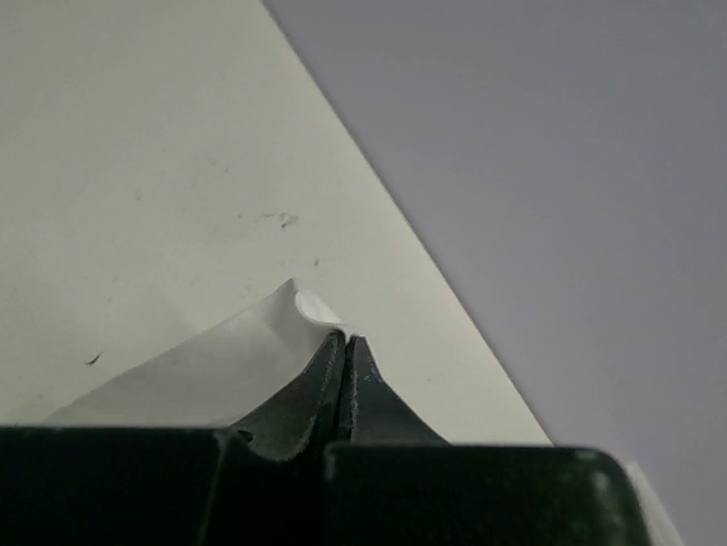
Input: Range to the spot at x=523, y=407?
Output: The z-distance from the camera to the spot at x=523, y=407 is 738 millimetres.
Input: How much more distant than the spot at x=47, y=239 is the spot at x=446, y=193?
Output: Relative to the camera, the spot at x=446, y=193 is deeper than the spot at x=47, y=239 by 284 millimetres.
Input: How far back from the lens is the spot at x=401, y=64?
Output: The range from the camera to the spot at x=401, y=64 is 527 millimetres.
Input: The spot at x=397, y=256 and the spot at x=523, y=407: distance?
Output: Between the spot at x=397, y=256 and the spot at x=523, y=407, the distance is 325 millimetres.
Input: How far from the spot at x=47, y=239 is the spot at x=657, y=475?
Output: From the spot at x=657, y=475 to the spot at x=47, y=239 it is 844 millimetres.
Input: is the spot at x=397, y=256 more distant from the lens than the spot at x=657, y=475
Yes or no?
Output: No
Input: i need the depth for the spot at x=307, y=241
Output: The spot at x=307, y=241 appears at a camera distance of 491 millimetres.
